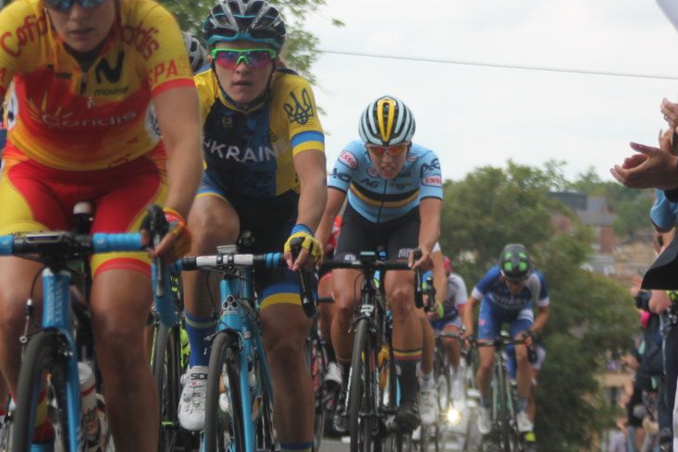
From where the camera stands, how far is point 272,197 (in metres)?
7.76

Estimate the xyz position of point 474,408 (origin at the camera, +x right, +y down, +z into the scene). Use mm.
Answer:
(1922, 2577, 23715)

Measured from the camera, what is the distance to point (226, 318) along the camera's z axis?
264 inches

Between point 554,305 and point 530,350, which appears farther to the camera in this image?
point 554,305

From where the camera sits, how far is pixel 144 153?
598 centimetres

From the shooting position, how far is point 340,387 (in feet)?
46.4

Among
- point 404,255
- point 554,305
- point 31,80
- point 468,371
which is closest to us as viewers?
point 31,80

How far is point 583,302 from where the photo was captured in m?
79.0

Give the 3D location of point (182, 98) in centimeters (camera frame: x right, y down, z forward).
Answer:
(-51, -42, 547)

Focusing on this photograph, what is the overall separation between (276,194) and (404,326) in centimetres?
434

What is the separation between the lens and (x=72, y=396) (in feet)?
16.1

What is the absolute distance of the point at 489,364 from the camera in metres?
18.7

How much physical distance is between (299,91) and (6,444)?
202cm

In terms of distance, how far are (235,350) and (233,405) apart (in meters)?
0.22

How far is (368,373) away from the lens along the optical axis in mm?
10630

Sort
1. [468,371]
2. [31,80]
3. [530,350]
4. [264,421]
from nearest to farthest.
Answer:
[31,80] < [264,421] < [530,350] < [468,371]

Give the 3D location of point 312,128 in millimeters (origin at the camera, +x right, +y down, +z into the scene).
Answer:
(-119, -434, 7362)

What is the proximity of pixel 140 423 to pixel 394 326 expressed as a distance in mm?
6789

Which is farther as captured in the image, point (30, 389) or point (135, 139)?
point (135, 139)

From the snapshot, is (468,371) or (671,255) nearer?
(671,255)

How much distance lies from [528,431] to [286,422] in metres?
12.4

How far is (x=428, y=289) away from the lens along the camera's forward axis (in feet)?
37.9

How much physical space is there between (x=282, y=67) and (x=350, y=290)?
4195mm
